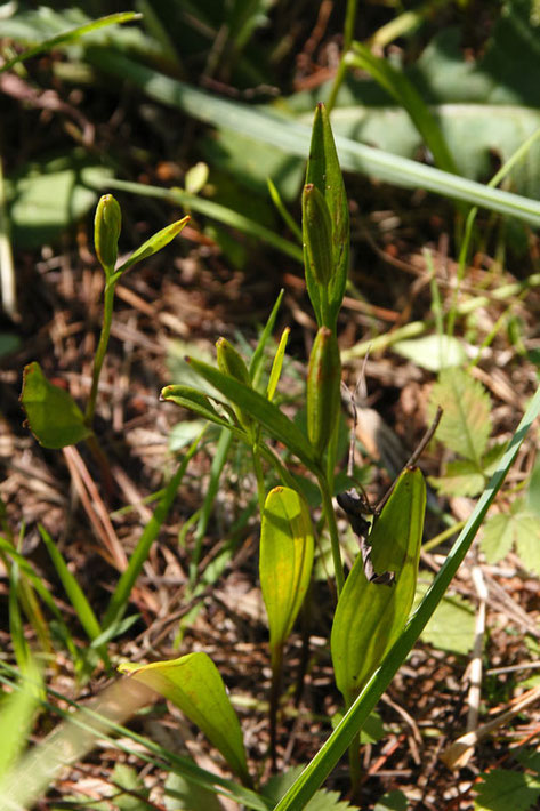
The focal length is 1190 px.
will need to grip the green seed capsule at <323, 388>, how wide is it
That'd be about 0.5 cm.
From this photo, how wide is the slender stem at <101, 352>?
Approximately 0.2 cm.
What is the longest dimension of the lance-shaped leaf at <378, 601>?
around 3.9 cm
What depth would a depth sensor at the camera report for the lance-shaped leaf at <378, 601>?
Maybe 19.2 cm.
